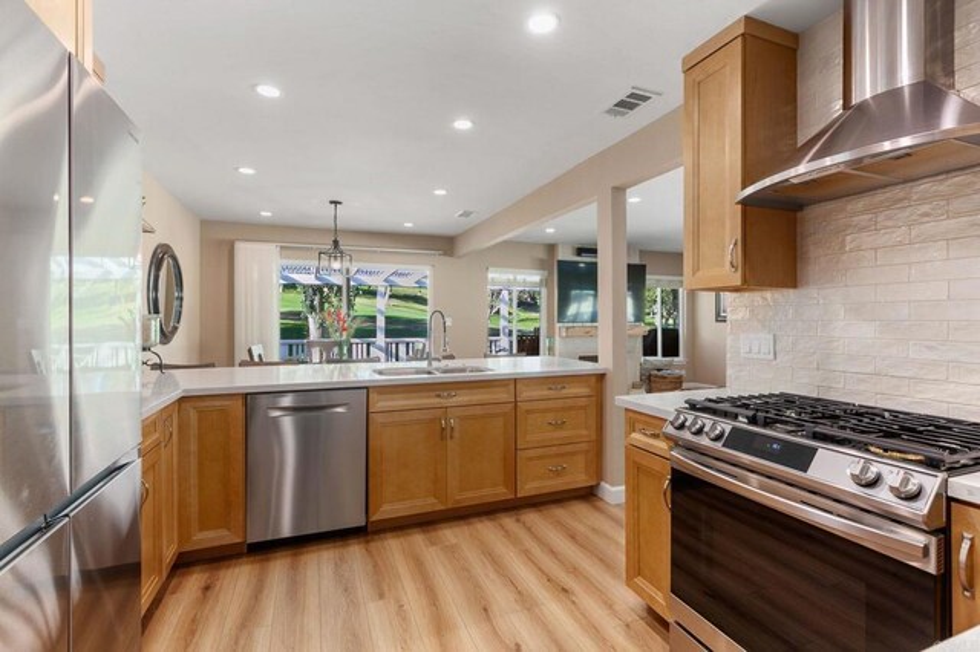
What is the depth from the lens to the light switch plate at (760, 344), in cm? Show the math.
Opposite edges: (739, 346), (775, 346)
True size across the line of sight ≈ 16.5 cm
Apparent size = 775 - 739 = 36 px
Focal length ≈ 470 px
Depth = focal length · true size / apparent size = 470 · 16.5 / 36 = 215.4 cm
